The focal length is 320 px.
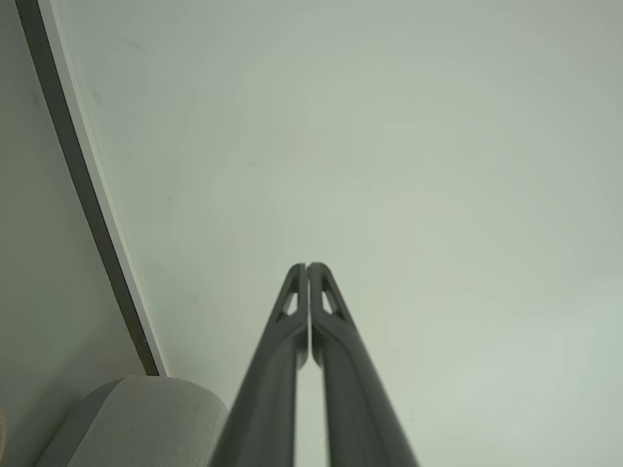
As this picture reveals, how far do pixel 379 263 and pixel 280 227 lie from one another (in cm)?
24.5

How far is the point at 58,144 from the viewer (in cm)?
61.0

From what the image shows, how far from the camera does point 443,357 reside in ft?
2.881

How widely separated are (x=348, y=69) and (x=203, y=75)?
0.841 feet

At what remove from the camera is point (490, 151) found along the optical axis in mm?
622

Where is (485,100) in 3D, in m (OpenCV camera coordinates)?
(0.314, -0.239, 0.582)

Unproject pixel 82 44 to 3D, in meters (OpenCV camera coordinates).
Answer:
(-0.400, -0.333, 0.539)

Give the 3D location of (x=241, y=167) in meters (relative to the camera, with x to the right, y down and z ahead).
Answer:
(-0.141, -0.134, 0.640)

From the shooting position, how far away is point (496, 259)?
73.1cm

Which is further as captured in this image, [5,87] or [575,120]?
[575,120]

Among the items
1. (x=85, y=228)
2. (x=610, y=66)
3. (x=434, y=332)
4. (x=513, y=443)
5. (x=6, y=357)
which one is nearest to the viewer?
(x=6, y=357)

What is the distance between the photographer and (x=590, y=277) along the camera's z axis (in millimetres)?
743

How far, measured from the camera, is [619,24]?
51.9cm

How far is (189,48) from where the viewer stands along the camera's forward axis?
545 millimetres

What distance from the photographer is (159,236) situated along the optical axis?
714 mm

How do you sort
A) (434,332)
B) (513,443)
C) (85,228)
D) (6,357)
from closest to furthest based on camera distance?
(6,357) < (85,228) < (434,332) < (513,443)

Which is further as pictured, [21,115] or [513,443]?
[513,443]

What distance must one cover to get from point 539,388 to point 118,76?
4.359ft

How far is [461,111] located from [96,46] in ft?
2.170

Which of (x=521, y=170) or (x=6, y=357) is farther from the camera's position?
(x=521, y=170)

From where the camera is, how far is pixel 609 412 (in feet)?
3.198

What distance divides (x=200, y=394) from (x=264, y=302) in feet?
0.832

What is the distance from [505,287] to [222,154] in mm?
721
